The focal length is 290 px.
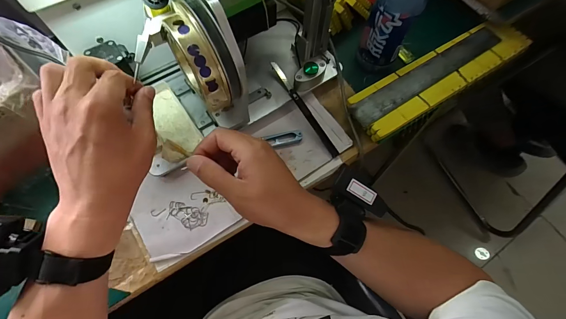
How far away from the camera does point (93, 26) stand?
37.5 centimetres

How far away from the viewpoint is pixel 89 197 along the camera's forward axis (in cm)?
25.9

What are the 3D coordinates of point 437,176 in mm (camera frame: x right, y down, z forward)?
(562, 62, 1067)

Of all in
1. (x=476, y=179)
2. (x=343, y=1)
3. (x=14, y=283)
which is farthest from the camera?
(x=476, y=179)

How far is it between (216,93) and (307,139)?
180 millimetres

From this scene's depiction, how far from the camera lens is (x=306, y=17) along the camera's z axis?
0.430 meters

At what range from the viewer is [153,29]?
31.3 centimetres

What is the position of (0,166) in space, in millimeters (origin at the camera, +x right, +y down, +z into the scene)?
(-351, 9, 363)

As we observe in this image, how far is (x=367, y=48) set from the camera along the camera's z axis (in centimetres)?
48.0

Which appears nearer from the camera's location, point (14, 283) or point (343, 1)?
point (14, 283)

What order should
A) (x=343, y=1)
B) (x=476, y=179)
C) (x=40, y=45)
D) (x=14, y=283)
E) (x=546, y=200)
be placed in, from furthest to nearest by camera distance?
(x=476, y=179) > (x=546, y=200) > (x=343, y=1) > (x=40, y=45) > (x=14, y=283)

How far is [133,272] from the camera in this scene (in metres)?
0.375

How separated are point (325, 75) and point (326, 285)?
1.153ft

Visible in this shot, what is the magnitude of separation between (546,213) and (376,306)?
954mm

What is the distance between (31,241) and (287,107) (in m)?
0.351

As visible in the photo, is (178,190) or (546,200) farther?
(546,200)

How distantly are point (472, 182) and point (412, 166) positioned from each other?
0.200m

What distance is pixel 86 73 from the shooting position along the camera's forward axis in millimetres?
278

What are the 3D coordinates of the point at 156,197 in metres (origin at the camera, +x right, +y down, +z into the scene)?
(-0.178, 0.053, 0.412)

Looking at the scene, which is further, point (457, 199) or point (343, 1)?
point (457, 199)

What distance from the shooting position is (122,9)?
0.372 metres

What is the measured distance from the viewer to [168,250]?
38.2 centimetres

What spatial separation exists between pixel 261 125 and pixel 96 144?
24.9 cm
